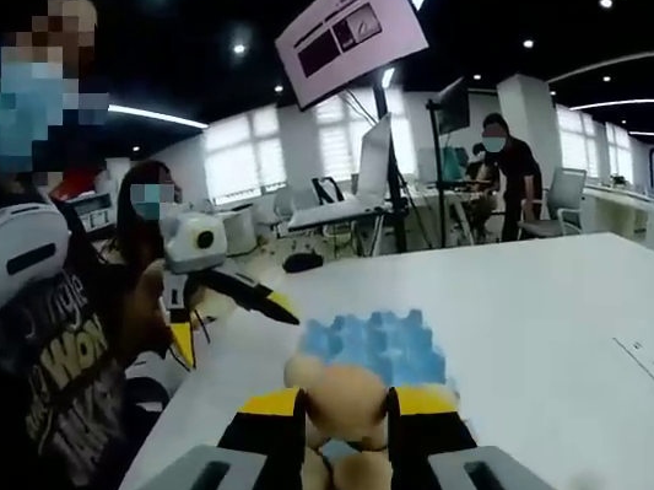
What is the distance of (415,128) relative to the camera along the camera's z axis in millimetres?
3767

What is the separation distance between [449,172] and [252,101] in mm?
3800

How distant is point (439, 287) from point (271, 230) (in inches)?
150.68

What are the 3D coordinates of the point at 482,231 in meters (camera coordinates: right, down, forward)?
(1.578, -0.167, 2.307)

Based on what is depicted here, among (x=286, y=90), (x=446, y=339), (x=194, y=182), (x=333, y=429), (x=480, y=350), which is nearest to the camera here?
(x=333, y=429)

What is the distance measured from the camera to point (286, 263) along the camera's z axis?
61.9 cm

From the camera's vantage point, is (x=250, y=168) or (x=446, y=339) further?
(x=250, y=168)

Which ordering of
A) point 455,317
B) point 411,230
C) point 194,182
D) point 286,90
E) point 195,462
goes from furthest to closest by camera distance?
1. point 194,182
2. point 286,90
3. point 411,230
4. point 455,317
5. point 195,462

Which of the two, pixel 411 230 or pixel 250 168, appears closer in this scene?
pixel 411 230

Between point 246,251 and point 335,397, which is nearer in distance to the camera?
point 335,397

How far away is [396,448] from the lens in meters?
0.06

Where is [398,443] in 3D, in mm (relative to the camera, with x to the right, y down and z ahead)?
(21, 62, 61)

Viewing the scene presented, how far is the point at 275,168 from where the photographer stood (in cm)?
424.3

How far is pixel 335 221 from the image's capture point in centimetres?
67.3

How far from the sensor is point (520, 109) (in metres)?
2.76

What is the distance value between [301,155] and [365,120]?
3.976 feet

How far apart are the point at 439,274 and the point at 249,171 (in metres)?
4.35

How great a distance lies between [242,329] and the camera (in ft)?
1.26

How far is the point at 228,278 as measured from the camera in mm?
306

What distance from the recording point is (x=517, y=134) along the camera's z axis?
301.0 centimetres

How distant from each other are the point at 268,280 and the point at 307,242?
318.8 cm

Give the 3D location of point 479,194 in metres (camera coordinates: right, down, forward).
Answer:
(1.210, -0.431, 1.808)

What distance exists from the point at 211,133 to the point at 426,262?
4841 millimetres
